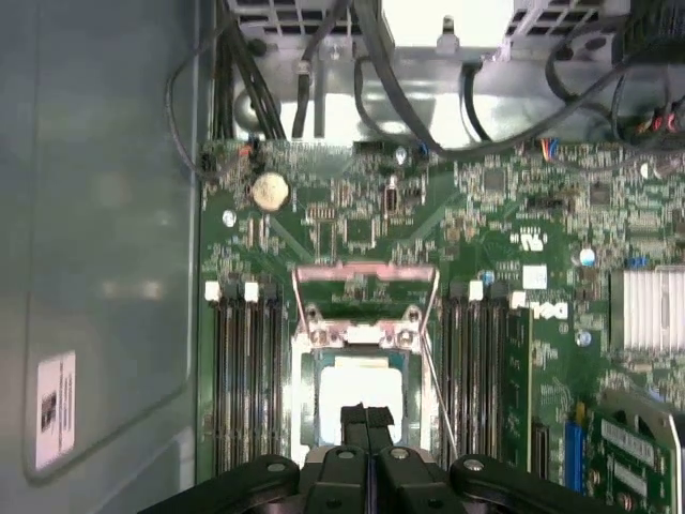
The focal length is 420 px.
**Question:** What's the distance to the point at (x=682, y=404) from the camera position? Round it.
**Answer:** Looks like 23 centimetres.

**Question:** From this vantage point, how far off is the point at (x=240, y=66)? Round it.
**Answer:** Roughly 25 centimetres.

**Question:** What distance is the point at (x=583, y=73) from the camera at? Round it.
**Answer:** Close to 25 centimetres.

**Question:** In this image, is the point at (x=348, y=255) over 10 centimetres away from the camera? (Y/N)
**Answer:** Y.

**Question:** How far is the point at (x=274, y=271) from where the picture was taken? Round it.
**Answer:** 24 centimetres, roughly.

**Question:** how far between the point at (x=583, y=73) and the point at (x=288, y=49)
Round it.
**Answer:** The distance is about 18 centimetres.

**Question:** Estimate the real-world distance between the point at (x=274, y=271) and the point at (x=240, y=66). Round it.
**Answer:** My estimate is 12 centimetres.

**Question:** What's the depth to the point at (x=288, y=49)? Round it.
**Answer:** 25 centimetres, roughly.

